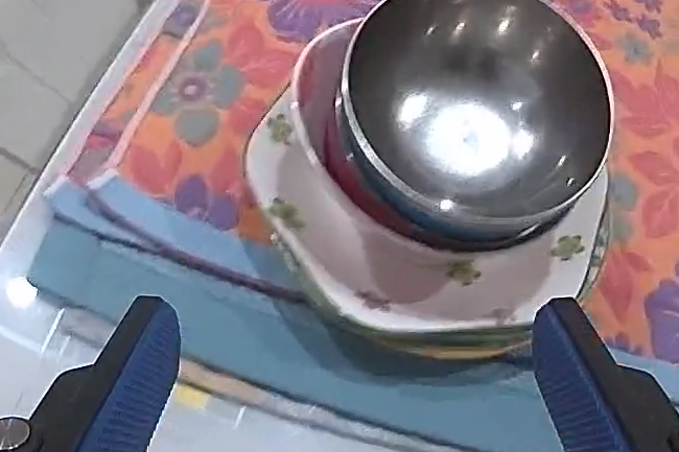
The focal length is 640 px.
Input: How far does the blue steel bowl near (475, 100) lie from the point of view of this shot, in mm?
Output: Depth: 289 millimeters.
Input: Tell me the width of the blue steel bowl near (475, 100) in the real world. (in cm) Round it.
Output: That'd be about 12 centimeters.
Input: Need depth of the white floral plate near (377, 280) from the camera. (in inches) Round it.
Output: Maybe 12 inches.
